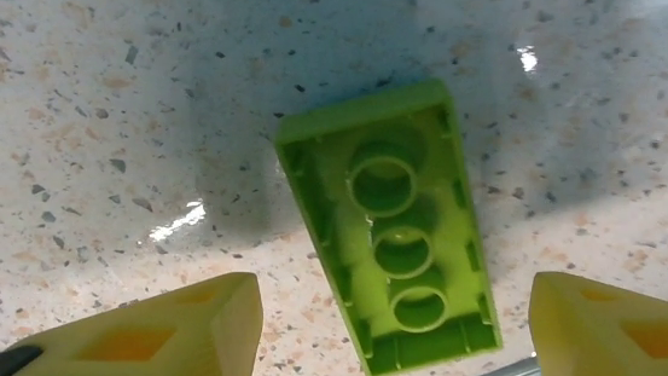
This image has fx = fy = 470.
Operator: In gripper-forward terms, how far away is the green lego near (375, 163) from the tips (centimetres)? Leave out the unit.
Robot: 0.9
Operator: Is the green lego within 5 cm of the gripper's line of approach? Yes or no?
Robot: Yes
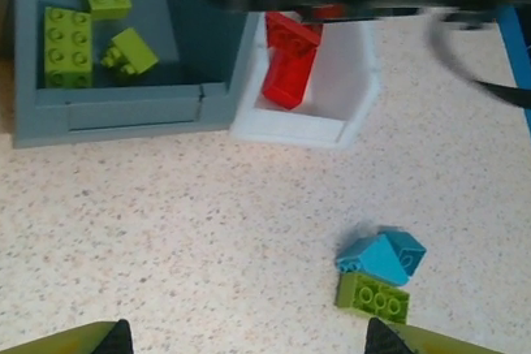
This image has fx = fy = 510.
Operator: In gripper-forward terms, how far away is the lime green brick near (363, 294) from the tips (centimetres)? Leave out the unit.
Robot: 27.1
